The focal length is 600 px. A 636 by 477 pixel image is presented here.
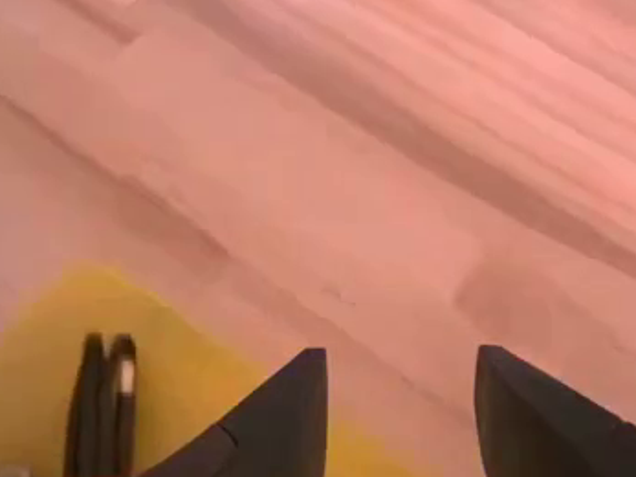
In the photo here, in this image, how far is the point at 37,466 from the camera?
0.252 meters

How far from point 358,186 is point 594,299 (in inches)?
5.63

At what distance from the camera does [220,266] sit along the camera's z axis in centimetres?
30.5

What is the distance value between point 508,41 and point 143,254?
27.7 centimetres

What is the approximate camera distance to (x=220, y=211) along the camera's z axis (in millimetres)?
321

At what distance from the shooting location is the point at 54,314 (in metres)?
0.286

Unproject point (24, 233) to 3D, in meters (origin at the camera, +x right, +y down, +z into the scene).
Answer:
(-0.146, -0.002, 0.306)

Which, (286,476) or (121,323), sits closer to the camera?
(286,476)

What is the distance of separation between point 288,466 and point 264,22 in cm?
36.6

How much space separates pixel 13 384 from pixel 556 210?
294 millimetres

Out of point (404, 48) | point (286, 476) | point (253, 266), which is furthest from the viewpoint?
point (404, 48)

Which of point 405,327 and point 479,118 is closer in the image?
point 405,327

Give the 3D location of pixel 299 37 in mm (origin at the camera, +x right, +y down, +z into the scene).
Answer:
(-11, -128, 387)

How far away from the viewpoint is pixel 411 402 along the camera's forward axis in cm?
27.8

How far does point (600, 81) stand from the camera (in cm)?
39.2

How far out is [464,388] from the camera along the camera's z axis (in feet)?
0.930

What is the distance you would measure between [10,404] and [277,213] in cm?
15.4

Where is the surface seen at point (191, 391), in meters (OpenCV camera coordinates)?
(-0.057, 0.070, 0.272)

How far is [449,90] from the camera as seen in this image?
37.6cm

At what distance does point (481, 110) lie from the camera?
37.1 centimetres

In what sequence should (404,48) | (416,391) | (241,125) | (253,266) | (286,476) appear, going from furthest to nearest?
(404,48), (241,125), (253,266), (416,391), (286,476)

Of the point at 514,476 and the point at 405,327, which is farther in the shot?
the point at 405,327

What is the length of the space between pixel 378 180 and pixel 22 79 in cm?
21.1
